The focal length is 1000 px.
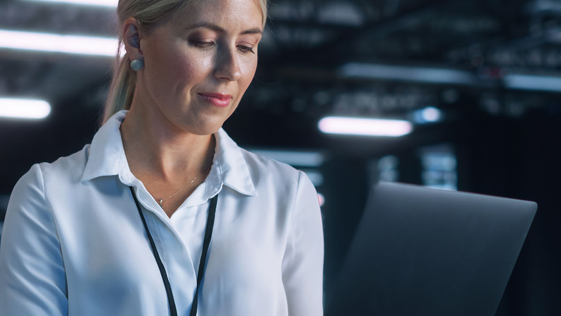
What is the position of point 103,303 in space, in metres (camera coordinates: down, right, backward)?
(0.18, -0.22, -1.24)

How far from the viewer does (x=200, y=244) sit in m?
1.30

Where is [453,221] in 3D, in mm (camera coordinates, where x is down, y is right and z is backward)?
(73, 198, -1140)

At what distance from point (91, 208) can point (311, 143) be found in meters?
6.90

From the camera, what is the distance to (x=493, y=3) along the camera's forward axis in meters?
15.9

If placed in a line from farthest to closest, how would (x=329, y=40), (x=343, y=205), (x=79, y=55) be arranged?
(x=329, y=40) > (x=79, y=55) > (x=343, y=205)

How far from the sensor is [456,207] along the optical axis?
114cm

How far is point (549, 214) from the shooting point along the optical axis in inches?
273

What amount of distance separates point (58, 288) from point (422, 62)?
1567cm

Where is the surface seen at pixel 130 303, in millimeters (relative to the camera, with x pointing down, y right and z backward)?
(179, -185, -1235)

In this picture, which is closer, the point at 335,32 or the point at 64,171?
the point at 64,171

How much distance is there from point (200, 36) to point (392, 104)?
22292mm

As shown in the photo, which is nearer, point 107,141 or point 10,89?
point 107,141

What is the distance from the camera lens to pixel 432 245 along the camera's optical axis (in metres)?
1.13

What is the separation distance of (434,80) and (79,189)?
1497cm

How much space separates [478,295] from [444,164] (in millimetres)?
6469

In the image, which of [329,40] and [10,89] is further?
[10,89]

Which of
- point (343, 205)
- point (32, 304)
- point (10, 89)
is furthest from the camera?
point (10, 89)

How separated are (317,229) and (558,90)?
1498 centimetres

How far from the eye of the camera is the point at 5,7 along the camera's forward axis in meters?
16.4

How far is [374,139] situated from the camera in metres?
7.63

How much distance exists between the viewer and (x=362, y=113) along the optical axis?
68.6 feet

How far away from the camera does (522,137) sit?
7154 millimetres
